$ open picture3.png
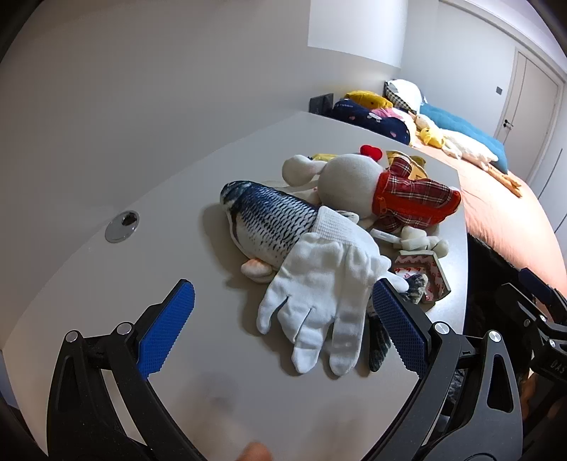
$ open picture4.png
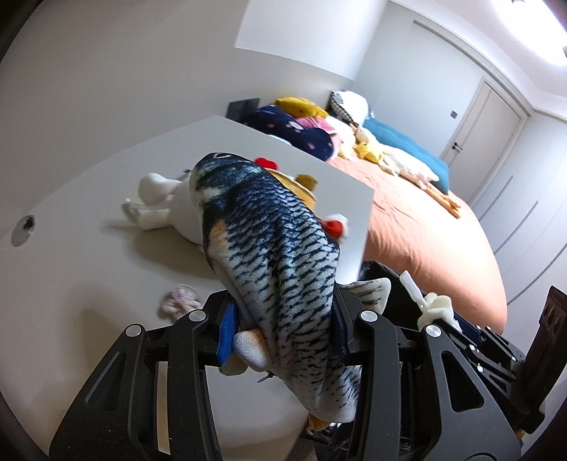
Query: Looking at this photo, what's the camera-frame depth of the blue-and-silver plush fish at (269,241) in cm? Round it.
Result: 9
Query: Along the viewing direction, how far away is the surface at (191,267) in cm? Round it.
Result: 24
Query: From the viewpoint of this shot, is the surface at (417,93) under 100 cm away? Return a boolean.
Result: false
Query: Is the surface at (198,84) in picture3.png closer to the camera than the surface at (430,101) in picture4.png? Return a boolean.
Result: true
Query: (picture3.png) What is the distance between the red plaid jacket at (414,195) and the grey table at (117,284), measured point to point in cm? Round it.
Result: 38
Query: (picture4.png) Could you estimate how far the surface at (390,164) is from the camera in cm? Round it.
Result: 148
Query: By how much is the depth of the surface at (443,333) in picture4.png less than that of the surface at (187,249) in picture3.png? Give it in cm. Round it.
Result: 18
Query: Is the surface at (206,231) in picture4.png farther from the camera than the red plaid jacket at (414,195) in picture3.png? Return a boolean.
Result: false
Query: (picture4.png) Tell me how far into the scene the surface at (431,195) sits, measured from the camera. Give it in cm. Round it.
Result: 146
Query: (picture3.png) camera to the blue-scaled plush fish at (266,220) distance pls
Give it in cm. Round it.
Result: 22
